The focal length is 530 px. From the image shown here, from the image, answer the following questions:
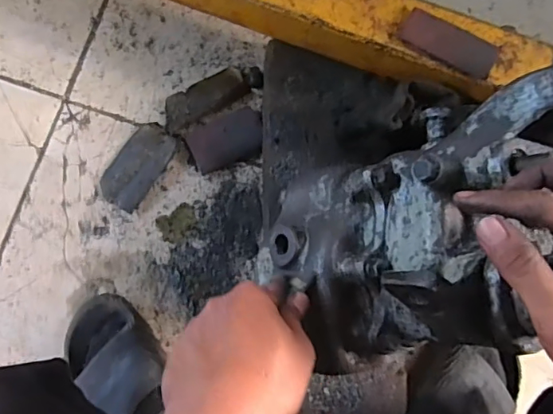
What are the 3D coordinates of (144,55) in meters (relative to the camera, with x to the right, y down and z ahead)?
(-0.180, -0.208, 0.695)

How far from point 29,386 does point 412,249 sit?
333mm

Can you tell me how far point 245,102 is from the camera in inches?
28.05

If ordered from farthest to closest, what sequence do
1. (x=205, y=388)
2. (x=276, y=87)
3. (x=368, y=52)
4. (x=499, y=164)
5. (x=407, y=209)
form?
1. (x=276, y=87)
2. (x=368, y=52)
3. (x=407, y=209)
4. (x=499, y=164)
5. (x=205, y=388)

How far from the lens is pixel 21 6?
2.190 feet

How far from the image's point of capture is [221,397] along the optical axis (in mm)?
316

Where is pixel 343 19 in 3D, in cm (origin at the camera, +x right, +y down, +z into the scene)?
(7.0, -20.2, 56.9)

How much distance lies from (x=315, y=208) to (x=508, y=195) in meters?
0.192

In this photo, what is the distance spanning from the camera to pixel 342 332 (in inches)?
17.34

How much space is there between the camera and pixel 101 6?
0.687 m

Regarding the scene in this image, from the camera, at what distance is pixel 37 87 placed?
26.20 inches

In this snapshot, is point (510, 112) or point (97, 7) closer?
point (510, 112)

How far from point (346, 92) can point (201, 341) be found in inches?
16.19

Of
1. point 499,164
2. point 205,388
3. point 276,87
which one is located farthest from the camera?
point 276,87

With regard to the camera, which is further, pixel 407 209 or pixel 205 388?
pixel 407 209

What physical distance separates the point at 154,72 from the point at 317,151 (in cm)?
24.6

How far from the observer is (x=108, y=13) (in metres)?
0.688

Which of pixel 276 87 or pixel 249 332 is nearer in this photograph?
pixel 249 332

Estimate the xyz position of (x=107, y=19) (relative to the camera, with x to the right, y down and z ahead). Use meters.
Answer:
(-0.231, -0.257, 0.689)

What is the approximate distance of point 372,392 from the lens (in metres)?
0.622

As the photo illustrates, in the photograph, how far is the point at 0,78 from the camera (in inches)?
25.92

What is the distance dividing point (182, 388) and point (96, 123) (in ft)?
1.486

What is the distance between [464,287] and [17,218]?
538mm
